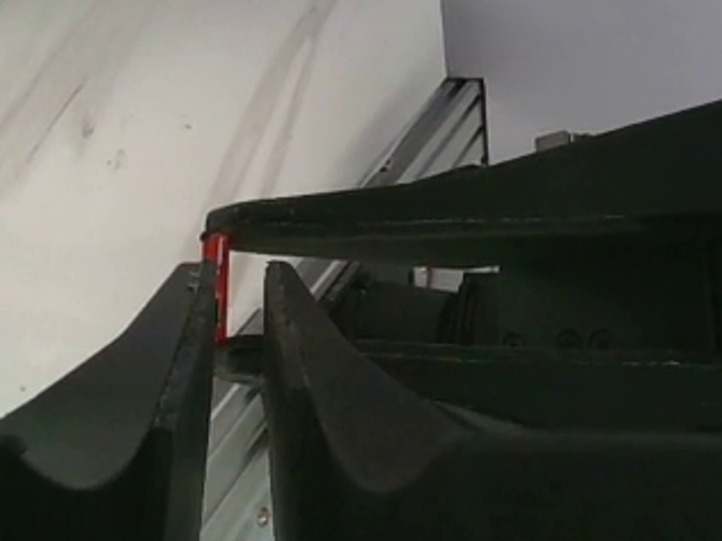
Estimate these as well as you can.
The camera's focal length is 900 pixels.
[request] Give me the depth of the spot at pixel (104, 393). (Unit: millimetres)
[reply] It's 89 millimetres away.
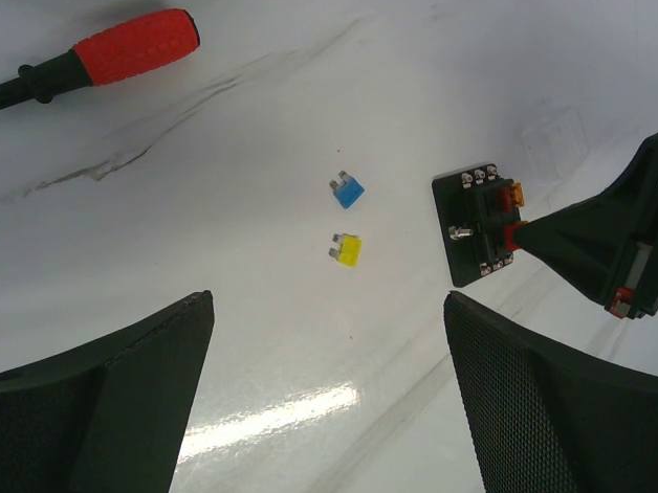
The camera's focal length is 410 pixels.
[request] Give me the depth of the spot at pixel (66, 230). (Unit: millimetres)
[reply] It's 191 millimetres away.
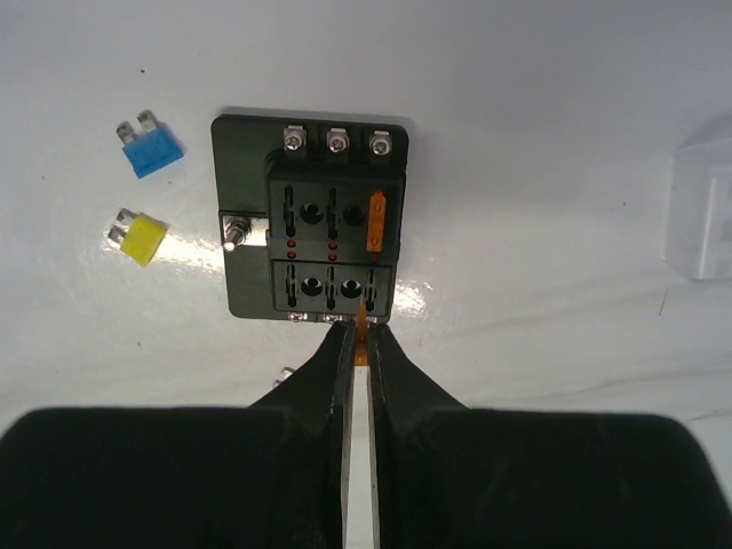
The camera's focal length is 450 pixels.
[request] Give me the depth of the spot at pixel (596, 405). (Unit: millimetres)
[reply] It's 228 millimetres away.
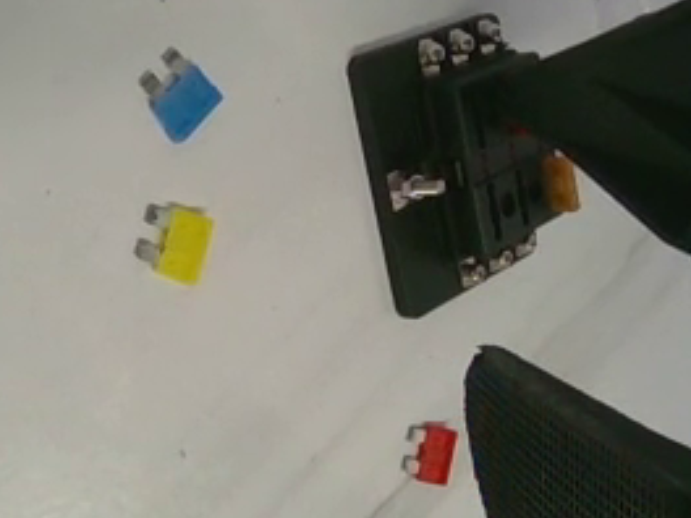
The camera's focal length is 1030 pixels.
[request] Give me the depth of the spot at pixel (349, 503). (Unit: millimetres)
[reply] It's 326 millimetres away.
